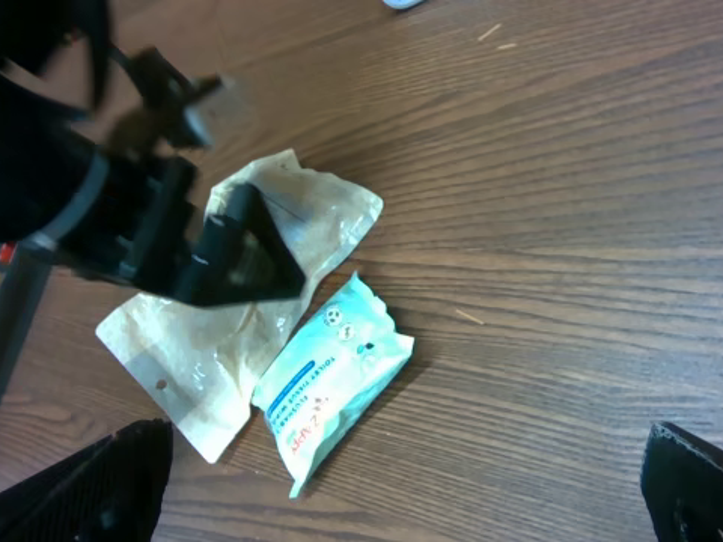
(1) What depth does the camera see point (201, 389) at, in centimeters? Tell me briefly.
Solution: Looking through the camera, point (201, 389) is about 38.9 centimeters away.
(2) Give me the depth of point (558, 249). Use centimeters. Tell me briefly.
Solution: The camera sees point (558, 249) at a depth of 27.0 centimeters.
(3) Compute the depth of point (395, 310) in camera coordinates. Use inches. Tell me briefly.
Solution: In camera coordinates, point (395, 310) has a depth of 12.7 inches.
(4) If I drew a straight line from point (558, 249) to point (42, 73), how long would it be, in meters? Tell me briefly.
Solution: The real-world distance between point (558, 249) and point (42, 73) is approximately 0.268 meters.
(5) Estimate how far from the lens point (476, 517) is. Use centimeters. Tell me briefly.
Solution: The z-distance from the camera to point (476, 517) is 25.4 centimeters.
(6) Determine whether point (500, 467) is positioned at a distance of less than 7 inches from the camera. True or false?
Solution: false
